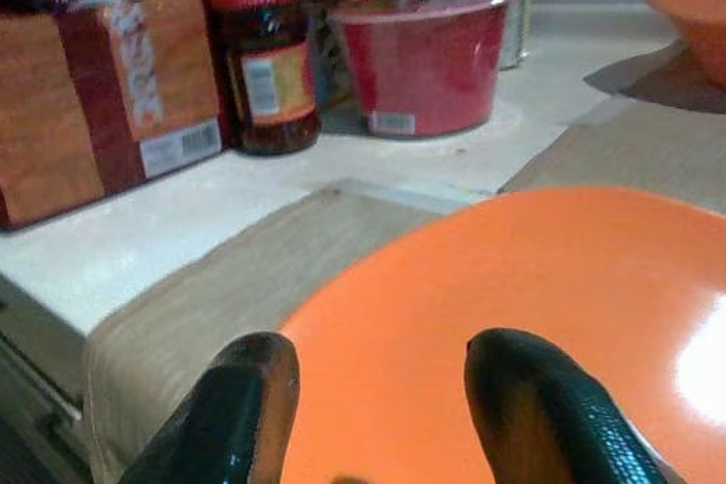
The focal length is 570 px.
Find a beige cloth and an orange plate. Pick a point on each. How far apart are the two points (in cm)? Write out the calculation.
Beige cloth: at (148, 352), depth ≈ 23.0 cm
Orange plate: at (658, 289), depth ≈ 21.2 cm
Gap across the image ≈ 20.0 cm
Depth gap = 23.0 - 21.2 = 1.8 cm
Distance = √(gap across the image² + depth gap²) = √(20.0² + 1.8²) = 20.1 cm
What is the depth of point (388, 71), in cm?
37.4
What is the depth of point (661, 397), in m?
0.17
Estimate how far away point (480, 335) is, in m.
0.10
